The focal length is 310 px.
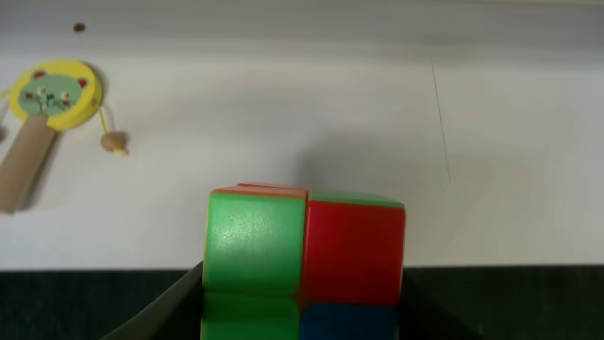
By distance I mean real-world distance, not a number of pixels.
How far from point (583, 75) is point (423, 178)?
154mm

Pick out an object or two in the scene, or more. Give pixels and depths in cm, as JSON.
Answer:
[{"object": "colour cube", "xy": [304, 260], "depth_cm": 7.8}, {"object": "rattle", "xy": [47, 99], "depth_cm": 18.6}]

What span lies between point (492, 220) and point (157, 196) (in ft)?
0.658

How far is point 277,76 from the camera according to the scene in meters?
0.209

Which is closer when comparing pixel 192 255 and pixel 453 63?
pixel 192 255

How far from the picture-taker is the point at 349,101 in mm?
207

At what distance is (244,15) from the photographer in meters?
0.222

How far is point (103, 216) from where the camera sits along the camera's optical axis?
17.5 centimetres

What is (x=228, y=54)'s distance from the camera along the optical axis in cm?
21.3

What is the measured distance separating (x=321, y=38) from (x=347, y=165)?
9.7 cm

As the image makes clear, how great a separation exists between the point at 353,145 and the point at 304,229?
0.415 ft

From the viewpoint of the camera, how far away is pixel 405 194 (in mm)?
189

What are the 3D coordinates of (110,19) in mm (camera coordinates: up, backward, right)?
(108, -216, -134)

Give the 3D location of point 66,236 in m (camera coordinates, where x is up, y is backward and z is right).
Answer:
(-0.035, -0.170, -0.130)

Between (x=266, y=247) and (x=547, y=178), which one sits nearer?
(x=266, y=247)

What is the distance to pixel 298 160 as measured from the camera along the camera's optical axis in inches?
7.55

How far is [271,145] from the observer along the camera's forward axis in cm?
19.4

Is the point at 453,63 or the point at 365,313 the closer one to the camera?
the point at 365,313
